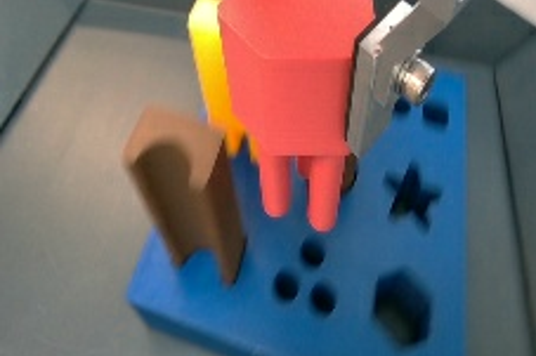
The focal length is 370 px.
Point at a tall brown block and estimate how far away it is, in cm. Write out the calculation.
Location: (180, 166)
Endpoints: (147, 204), (233, 186)
Apparent size = sqrt((233 - 147)^2 + (204 - 186)^2) = 88 px
Physical size: about 5.0 cm
Distance from the camera = focal length * physical size / apparent size = 370 * 5.0 / 88 = 21.0 cm
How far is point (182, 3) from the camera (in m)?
0.464
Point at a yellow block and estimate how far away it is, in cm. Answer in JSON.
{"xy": [204, 31], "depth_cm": 23.1}
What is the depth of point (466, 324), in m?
0.297
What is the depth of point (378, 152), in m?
0.311
